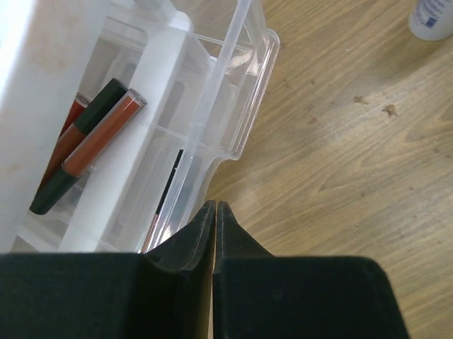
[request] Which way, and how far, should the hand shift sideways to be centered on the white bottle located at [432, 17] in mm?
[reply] right: 179
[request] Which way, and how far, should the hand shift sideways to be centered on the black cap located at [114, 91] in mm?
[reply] left: 59
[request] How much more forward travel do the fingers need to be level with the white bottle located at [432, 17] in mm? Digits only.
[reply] 169
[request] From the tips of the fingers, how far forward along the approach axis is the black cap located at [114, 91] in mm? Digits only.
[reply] 55
